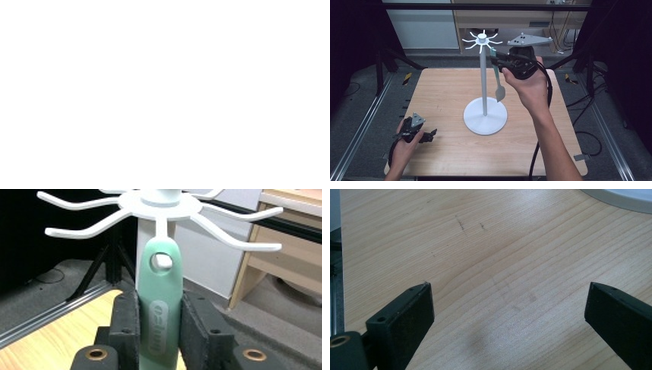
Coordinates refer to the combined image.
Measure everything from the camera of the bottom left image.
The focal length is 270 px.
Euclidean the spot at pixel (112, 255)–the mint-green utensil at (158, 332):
1.62 meters
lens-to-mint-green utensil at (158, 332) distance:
0.11 meters
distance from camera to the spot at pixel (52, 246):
1.63 meters
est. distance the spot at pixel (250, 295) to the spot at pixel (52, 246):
1.34 meters
